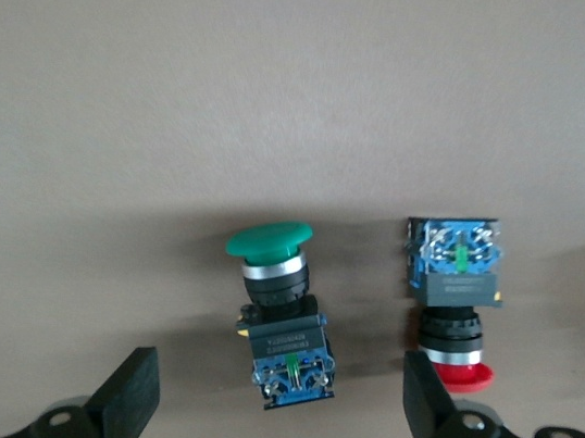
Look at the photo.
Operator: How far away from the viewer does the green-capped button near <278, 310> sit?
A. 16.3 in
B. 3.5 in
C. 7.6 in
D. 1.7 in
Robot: C
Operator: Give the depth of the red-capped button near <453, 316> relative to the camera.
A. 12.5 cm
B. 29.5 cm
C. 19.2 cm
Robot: C
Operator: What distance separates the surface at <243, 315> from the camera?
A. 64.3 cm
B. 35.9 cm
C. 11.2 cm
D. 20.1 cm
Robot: D
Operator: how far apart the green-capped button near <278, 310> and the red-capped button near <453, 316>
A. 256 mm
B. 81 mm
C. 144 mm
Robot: B
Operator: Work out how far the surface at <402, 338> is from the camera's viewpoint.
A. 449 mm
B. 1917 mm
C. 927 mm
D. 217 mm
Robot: D
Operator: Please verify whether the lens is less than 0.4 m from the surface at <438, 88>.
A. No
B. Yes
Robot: B
